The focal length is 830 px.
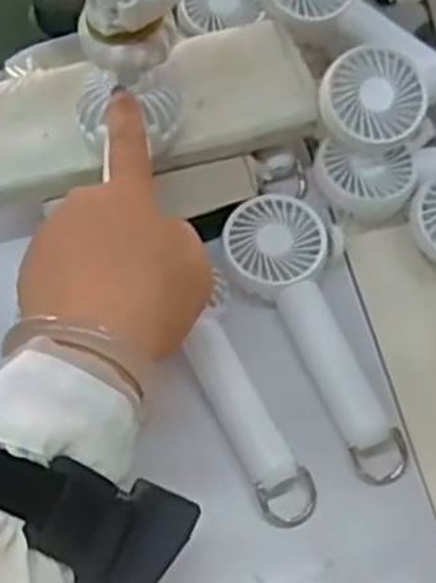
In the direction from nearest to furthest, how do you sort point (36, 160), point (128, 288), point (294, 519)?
point (128, 288)
point (294, 519)
point (36, 160)

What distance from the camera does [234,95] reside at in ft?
1.568

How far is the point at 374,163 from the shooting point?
48.6cm

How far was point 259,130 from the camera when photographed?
0.472 m

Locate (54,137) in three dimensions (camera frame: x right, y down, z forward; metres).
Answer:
(-0.091, -0.086, 0.462)

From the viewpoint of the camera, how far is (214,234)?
0.466 metres

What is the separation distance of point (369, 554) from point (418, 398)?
0.291 feet

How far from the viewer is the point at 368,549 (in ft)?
1.342

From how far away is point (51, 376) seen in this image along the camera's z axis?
0.310m

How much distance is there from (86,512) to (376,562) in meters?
0.171

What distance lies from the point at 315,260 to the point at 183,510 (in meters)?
0.167

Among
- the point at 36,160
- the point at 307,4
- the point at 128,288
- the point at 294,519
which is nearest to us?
the point at 128,288

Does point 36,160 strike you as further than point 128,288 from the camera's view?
Yes

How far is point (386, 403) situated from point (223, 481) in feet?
0.322

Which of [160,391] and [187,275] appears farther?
[160,391]

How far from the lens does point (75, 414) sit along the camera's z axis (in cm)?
30.8

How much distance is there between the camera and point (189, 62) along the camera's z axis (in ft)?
1.593

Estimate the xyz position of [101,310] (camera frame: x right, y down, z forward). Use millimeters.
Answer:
(-48, 8, 343)

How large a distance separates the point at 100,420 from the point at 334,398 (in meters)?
0.161

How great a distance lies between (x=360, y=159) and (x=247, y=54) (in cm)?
8.9

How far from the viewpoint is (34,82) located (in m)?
0.478

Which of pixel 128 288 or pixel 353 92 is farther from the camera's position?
pixel 353 92

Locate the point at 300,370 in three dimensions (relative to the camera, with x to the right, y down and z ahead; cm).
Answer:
(4.4, 4.3, 45.0)
